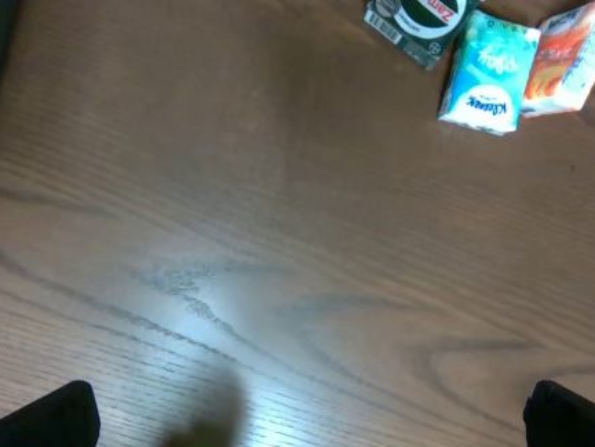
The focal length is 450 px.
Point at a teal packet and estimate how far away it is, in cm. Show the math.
Pixel: (495, 54)
Endpoints: (454, 63), (527, 83)
Apparent size = √((527 - 454)² + (83 - 63)²) = 76 px
Physical size ≈ 5.3 cm
Distance = focal length · physical size / apparent size = 450 · 5.3 / 76 = 31.4 cm
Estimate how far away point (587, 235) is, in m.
0.37
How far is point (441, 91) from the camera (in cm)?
34.5
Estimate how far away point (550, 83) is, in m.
0.31
